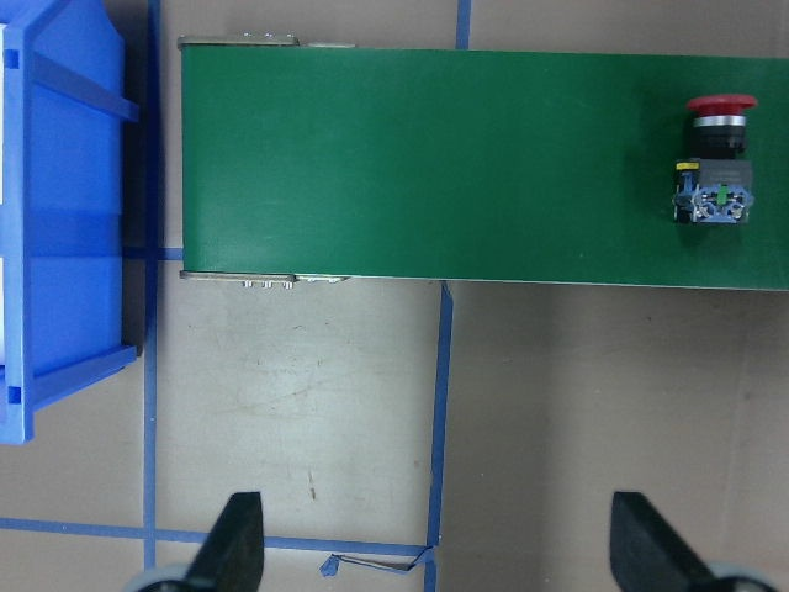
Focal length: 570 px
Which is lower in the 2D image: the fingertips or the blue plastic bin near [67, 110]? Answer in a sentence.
The fingertips are lower in the 2D image.

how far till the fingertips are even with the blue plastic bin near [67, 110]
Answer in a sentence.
Moving straight along its axis, the tool tip reaches the level of the blue plastic bin after 22.4 centimetres.

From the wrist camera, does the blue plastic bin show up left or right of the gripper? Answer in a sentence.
The side of the gripper that the blue plastic bin is on is the left.

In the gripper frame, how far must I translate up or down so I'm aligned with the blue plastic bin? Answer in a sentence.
For the arm to point straight at the blue plastic bin, its up/down shift in the gripper's own frame is 15.4 centimetres up.

